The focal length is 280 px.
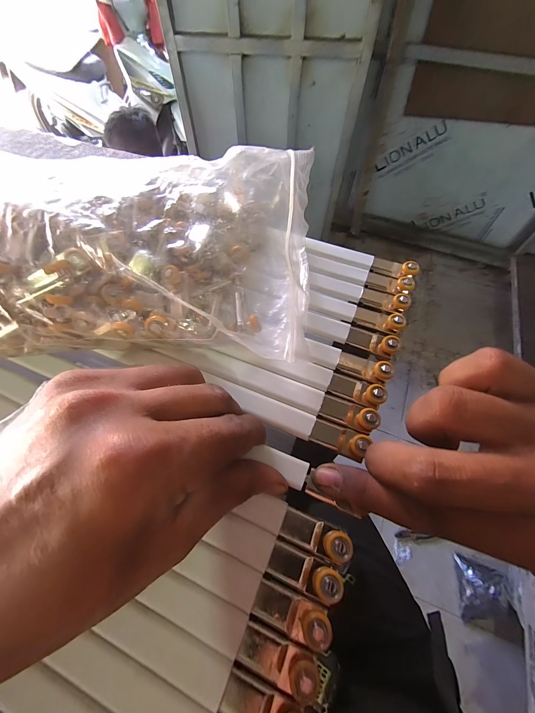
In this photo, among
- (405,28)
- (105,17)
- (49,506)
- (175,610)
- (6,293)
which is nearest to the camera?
(49,506)

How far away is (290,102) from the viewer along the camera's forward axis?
1052mm

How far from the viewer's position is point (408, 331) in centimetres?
142.9

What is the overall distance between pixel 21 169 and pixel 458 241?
1.915m

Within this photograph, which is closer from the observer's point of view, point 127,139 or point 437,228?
point 127,139

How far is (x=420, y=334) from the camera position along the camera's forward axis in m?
1.400

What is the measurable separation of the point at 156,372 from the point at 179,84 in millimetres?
1392

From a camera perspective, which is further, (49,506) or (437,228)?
(437,228)

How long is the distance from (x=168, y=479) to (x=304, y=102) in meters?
1.371

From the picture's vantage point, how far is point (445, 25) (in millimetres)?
995

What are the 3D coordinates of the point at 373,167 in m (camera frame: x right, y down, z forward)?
(0.524, -0.936, 1.412)

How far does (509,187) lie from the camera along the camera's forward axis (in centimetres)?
125.8

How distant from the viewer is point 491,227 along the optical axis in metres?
1.448

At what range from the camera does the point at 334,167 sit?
125.0 centimetres

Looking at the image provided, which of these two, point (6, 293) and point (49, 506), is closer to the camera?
point (49, 506)

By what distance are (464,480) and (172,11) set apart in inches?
55.22

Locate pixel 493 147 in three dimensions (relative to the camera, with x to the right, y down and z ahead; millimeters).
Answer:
(926, -855, 1166)

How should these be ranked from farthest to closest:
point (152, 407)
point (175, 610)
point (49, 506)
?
point (175, 610)
point (152, 407)
point (49, 506)

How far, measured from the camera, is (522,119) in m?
1.044

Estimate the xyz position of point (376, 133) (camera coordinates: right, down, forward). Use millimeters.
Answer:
(494, -1010, 1286)

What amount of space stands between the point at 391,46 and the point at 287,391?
145.8 centimetres

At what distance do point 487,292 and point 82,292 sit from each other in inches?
75.09

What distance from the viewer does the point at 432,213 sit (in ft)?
4.944
